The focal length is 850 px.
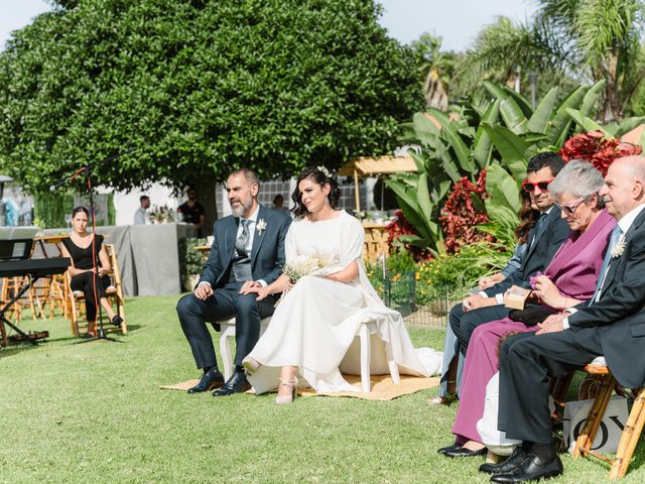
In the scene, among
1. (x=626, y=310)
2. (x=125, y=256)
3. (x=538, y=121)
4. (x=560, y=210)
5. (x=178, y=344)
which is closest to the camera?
(x=626, y=310)

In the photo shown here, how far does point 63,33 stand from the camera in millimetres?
21422

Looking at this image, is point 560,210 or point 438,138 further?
point 438,138

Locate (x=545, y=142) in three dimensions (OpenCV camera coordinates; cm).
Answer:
(327, -145, 1244)

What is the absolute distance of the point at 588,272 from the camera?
505 centimetres

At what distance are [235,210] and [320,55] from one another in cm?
1312

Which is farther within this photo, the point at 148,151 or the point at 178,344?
the point at 148,151

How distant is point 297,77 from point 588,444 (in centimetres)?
1635

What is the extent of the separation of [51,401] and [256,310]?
6.38 feet

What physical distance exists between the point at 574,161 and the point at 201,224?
59.5 ft

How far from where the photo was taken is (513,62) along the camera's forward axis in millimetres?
22016

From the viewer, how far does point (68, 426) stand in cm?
639

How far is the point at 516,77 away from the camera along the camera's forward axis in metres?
42.9

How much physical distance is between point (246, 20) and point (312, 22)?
5.38 feet

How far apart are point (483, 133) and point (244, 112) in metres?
8.42

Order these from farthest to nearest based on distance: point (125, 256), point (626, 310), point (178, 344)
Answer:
point (125, 256)
point (178, 344)
point (626, 310)

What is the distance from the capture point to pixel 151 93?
793 inches

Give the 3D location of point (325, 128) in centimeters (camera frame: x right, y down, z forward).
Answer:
(6, -277, 2072)

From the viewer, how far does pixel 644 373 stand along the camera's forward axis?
432cm

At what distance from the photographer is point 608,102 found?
64.0ft

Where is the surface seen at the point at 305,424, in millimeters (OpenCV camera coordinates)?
(-119, 1306, 6094)

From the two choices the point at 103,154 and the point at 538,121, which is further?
the point at 103,154

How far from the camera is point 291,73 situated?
66.3 feet
